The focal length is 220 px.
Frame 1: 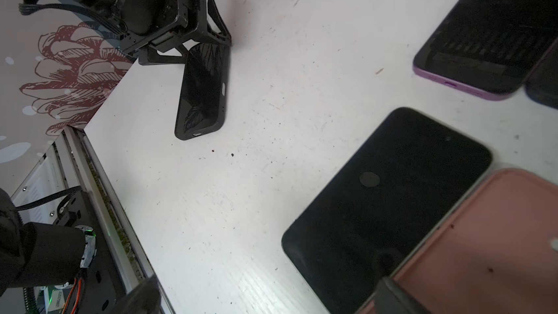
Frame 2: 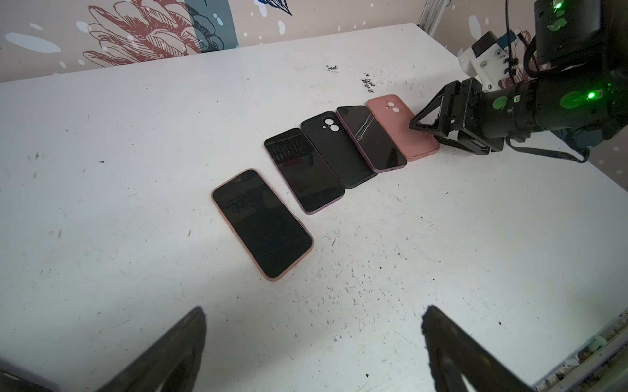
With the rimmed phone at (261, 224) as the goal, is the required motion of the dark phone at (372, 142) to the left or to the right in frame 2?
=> left
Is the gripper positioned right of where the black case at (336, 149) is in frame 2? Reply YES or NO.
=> NO
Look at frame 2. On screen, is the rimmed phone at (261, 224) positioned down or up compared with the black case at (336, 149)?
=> down
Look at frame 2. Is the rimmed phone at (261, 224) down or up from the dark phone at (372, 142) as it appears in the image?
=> down
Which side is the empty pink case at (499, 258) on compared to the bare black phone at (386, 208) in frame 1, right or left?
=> right
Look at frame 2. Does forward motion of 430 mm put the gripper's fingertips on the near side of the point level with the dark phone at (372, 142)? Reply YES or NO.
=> NO
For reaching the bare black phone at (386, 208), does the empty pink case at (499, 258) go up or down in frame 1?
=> up
